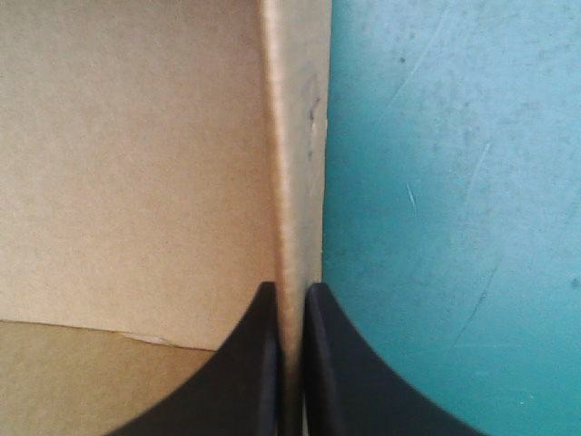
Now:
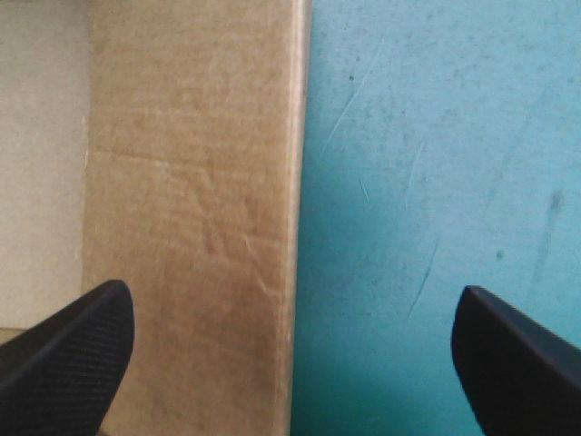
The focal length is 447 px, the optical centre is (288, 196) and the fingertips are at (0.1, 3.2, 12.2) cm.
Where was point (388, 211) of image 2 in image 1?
[440, 223]
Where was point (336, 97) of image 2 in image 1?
[382, 84]
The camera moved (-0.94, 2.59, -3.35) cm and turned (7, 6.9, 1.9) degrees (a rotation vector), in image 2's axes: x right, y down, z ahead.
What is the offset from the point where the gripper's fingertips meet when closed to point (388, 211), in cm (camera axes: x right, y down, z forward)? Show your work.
In image 1: (440, 223)
Lens distortion: small
With the camera's turn undone = (440, 223) rotated by (-7, -6.9, -1.9) degrees = (385, 273)
Disparity in y = 273 - 211 = 62 px
Pixels from centre = 273 - 196 = 77 px
Depth = (focal length * move down - pixels from centre * move ahead) / disparity = (447 * 2.59 - 77 * (-3.35)) / 62 = (1157.73 - (-257.95)) / 62 = 1415.68 / 62 = 22.8 cm
Right of the camera = (x - centre x) * depth / focal length = (388 - 288) * 22.8 / 447 = 5.1 cm
Down from the camera = (y - centre y) * depth / focal length = (211 - 196) * 22.8 / 447 = 0.8 cm
Offset = (right, down, depth) - fingertips = (5.1, 0.8, 22.8) - (0.1, 3.2, 12.2) = (5.0, -2.4, 10.6) cm
Between the fingers? no
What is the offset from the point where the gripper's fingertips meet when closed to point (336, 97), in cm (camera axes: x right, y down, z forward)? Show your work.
In image 1: (382, 84)
Lens distortion: small
With the camera's turn undone = (382, 84) rotated by (-7, -6.9, -1.9) degrees = (323, 140)
Disparity in y = 140 - 97 = 43 px
Pixels from centre = 140 - 196 = -56 px
Depth = (focal length * move down - pixels from centre * move ahead) / disparity = (447 * 2.59 - (-56) * (-3.35)) / 43 = (1157.73 - 187.6) / 43 = 970.13 / 43 = 22.6 cm
Right of the camera = (x - centre x) * depth / focal length = (336 - 288) * 22.6 / 447 = 2.4 cm
Down from the camera = (y - centre y) * depth / focal length = (97 - 196) * 22.6 / 447 = -5.0 cm
Offset = (right, down, depth) - fingertips = (2.4, -5.0, 22.6) - (0.1, 3.2, 12.2) = (2.3, -8.2, 10.4) cm
Between the fingers? no
